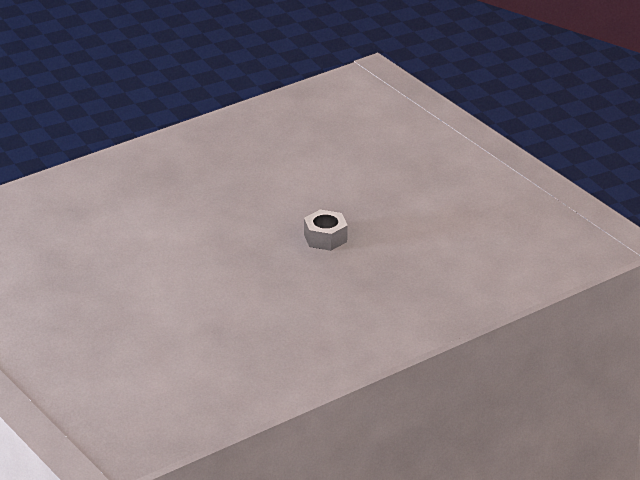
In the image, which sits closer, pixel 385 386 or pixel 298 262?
pixel 385 386

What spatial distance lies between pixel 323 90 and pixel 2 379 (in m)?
0.299

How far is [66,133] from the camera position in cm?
362.6

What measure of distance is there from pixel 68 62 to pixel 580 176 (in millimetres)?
915

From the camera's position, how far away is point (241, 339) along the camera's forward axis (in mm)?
1026

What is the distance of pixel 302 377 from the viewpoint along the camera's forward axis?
100.2 centimetres

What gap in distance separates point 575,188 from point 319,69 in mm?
2693

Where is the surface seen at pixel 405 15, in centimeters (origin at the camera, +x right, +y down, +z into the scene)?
(15.3, -40.2, 397.9)

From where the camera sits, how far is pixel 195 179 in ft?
3.737

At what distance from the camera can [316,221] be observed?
3.592 feet

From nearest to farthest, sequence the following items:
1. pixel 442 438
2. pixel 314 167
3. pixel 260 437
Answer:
pixel 260 437, pixel 442 438, pixel 314 167

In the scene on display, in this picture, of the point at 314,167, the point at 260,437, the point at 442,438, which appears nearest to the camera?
the point at 260,437

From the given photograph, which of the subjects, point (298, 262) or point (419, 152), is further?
point (419, 152)

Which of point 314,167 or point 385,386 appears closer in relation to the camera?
point 385,386

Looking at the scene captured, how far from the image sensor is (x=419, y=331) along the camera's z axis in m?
1.033

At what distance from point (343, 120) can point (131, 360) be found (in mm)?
236

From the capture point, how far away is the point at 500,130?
3653mm

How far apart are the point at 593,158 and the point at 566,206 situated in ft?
8.152

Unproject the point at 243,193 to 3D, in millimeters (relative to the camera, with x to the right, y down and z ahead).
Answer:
(-39, -24, 1129)

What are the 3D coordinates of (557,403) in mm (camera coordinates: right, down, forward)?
(117, 80, 1092)

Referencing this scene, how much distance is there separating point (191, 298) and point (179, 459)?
0.390ft

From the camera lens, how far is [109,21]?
394.5 centimetres

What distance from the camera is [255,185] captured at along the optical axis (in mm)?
1135
